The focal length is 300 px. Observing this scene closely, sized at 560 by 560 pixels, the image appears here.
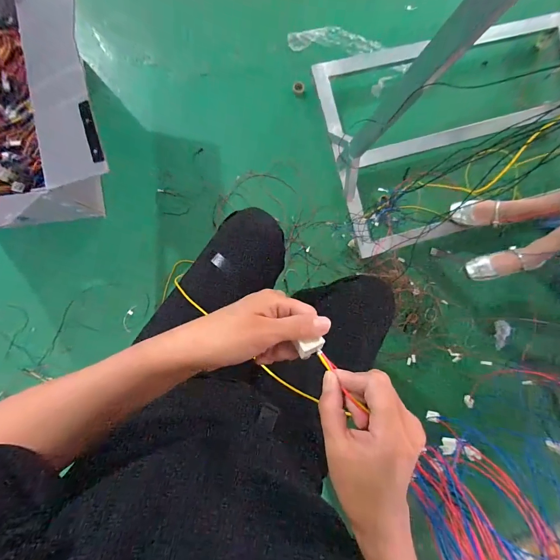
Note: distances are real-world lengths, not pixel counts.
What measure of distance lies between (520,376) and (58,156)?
114.1 centimetres

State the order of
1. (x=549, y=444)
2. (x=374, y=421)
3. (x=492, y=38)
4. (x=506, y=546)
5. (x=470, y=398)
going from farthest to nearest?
(x=492, y=38) > (x=470, y=398) > (x=549, y=444) > (x=506, y=546) > (x=374, y=421)

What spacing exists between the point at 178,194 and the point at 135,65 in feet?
1.410

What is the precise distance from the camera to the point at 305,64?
3.424ft

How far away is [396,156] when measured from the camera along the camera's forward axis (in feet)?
3.336

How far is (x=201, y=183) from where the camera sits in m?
1.013

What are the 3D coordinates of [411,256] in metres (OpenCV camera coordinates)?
(0.475, -0.086, 1.099)

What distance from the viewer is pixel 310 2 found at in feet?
3.217

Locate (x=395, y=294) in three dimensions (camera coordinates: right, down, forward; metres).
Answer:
(0.402, 0.050, 1.051)

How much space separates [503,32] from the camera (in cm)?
105.6

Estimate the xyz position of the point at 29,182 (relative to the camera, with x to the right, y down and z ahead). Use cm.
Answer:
(-65.1, -25.4, 78.6)

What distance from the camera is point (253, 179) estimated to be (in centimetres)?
103.2

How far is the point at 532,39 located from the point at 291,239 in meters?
1.083

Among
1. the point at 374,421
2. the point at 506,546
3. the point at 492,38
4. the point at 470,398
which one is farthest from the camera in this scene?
the point at 492,38

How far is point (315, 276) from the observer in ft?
3.532

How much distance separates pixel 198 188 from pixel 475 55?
3.595 ft

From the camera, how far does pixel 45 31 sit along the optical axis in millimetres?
597

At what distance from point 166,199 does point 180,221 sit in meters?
0.085

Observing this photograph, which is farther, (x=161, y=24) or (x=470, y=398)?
(x=161, y=24)

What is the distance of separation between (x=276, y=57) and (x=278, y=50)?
2.0 centimetres

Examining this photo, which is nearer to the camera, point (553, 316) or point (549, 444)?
point (549, 444)

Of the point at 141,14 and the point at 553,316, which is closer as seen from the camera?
the point at 141,14

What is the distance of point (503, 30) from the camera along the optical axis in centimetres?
105.7
